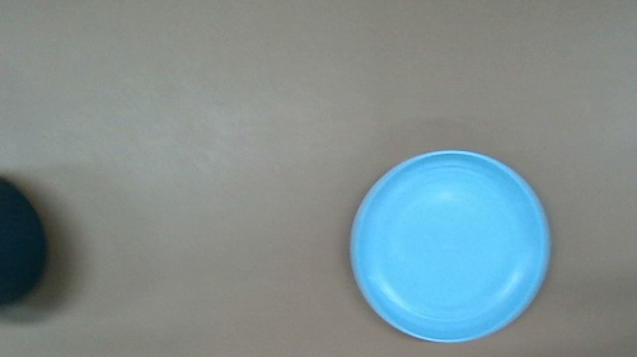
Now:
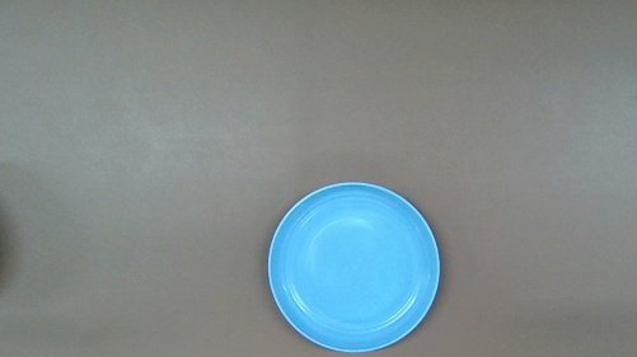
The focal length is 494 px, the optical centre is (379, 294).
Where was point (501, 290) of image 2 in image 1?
[617, 261]
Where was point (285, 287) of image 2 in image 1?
[370, 275]
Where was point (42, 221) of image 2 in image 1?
[109, 223]
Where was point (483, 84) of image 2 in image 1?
[587, 22]
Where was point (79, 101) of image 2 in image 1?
[138, 89]
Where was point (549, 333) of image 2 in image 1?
out of view
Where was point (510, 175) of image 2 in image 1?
[623, 128]
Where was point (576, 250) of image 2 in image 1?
out of view
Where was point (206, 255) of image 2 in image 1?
[283, 247]
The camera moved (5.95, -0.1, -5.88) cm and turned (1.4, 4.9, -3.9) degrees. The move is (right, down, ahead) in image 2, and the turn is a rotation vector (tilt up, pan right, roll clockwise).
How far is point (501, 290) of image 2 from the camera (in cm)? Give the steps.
Same point in image 1: (617, 261)
Lens distortion: small
Corrected for the turn = (617, 261) rotated by (-1.4, -4.9, 3.9) degrees = (568, 288)
Parallax in x = 568 - 501 = 67 px
Pixels from centre = 568 - 379 = 189 px
Depth = (focal length * move right - pixels from centre * move ahead) / parallax = (494 * 5.95 - 189 * (-5.88)) / 67 = (2939.3 - (-1111.32)) / 67 = 4050.62 / 67 = 60.5 cm
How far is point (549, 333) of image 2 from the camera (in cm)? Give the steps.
Same point in image 1: out of view, so can't triangulate
Depth ~ 60.2 cm
